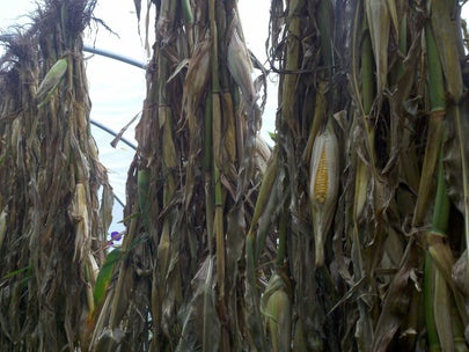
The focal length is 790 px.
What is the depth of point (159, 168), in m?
1.68
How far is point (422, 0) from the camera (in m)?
1.38
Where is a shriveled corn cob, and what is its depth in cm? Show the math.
Position in the image: (323, 187)
Edges: (317, 266), (329, 124)
Apparent span = sqrt((329 - 317)**2 + (266 - 124)**2) = 143 px
Actual span ~ 26.0 cm
Distance = focal length * actual span / apparent span = 790 * 26.0 / 143 = 143.6 cm
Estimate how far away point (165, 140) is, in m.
1.67
